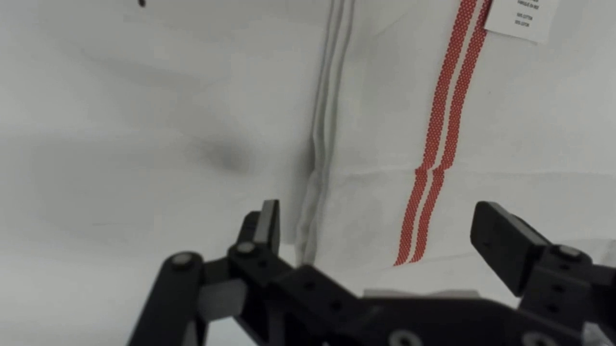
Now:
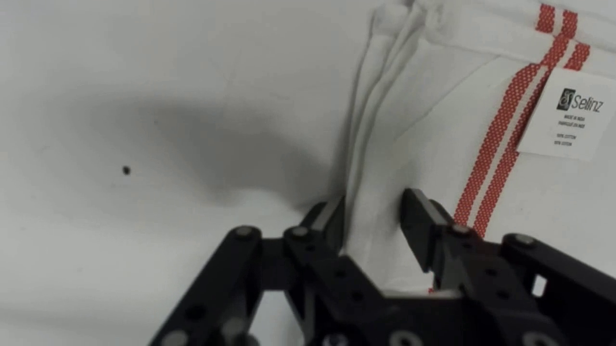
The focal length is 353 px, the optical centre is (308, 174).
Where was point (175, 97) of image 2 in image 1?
out of view
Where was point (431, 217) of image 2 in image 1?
on the gripper
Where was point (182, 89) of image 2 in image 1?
out of view
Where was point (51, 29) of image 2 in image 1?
out of view
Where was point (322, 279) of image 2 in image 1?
on the gripper
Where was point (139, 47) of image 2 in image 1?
out of view
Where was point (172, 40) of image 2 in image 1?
out of view
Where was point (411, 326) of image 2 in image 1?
on the gripper
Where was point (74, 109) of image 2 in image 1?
out of view
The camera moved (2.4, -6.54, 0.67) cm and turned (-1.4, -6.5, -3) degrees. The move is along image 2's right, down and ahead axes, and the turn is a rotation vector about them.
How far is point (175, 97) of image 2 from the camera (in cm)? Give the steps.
Match in image 1: out of view, so can't triangulate
Depth by eye ≈ 12.5 cm
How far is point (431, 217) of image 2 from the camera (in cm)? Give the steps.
Match in image 1: it moves with the camera, so can't triangulate
Depth by eye ≈ 13.9 cm
